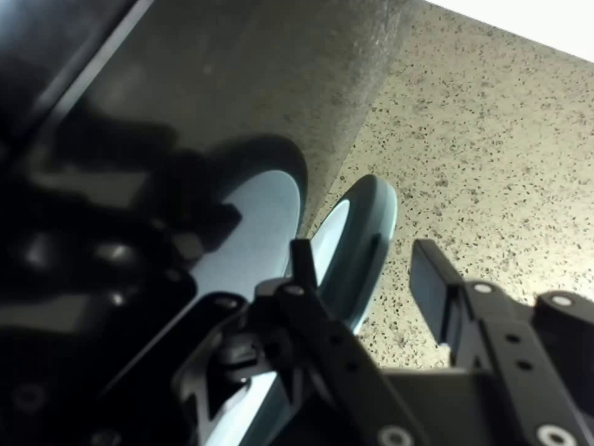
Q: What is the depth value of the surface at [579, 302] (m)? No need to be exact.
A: 0.12 m
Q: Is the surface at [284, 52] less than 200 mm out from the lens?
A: Yes
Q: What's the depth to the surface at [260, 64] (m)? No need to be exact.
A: 0.10 m
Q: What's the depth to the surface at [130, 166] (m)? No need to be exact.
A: 0.07 m
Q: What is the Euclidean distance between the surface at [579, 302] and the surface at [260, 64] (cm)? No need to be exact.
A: 10 cm
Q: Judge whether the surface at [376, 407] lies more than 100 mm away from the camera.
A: No
